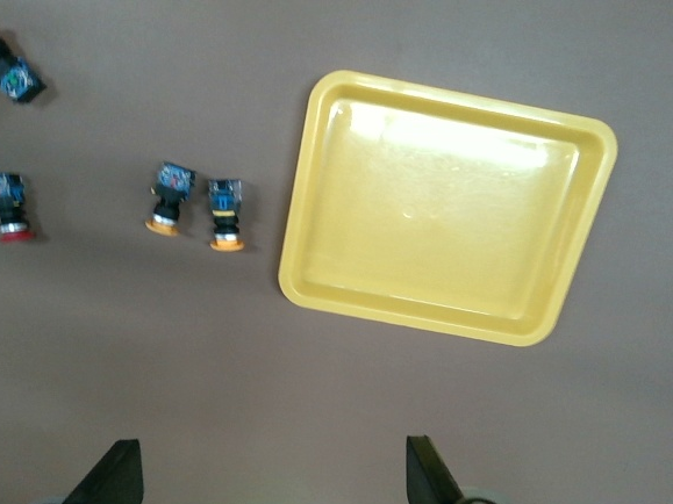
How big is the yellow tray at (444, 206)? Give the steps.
Real span ≈ 33.0 cm
Opposite edges: (296, 183), (585, 238)
Span in the image = sqrt((585 - 296)^2 + (238 - 183)^2) = 294 px
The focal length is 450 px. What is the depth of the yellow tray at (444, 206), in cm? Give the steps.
Distance = focal length * real span / span in the image = 450 * 33.0 / 294 = 50.5 cm
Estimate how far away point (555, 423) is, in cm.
59.4
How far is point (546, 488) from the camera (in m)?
0.623
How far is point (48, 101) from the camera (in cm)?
51.3
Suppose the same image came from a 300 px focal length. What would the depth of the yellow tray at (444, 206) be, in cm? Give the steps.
Distance = focal length * real span / span in the image = 300 * 33.0 / 294 = 33.7 cm
